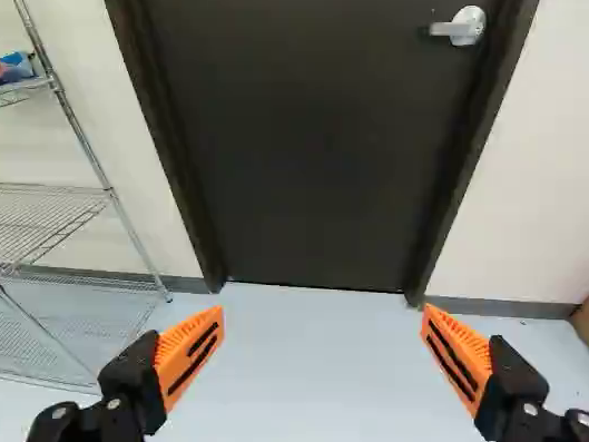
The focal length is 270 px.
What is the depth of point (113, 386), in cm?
10.1
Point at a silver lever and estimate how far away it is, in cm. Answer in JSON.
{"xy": [465, 29], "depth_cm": 59.9}
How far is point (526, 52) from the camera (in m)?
0.638
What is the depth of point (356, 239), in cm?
109.1
